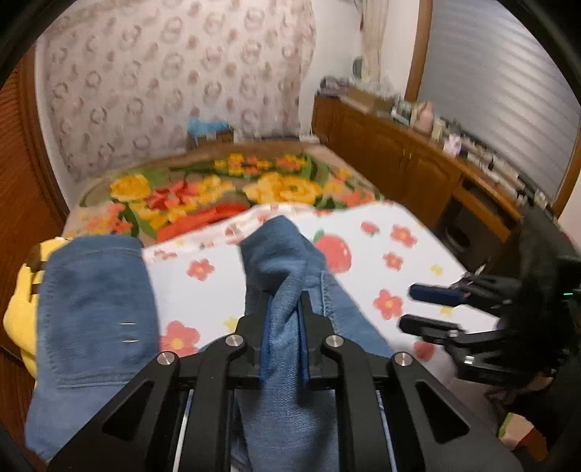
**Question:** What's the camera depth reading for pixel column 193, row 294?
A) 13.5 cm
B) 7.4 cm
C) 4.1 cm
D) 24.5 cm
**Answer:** D

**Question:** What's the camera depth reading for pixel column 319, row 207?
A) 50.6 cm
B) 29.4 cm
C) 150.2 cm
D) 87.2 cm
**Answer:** D

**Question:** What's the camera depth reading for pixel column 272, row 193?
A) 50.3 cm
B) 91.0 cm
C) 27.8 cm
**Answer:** B

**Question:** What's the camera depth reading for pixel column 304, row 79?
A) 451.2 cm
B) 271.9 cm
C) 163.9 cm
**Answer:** C

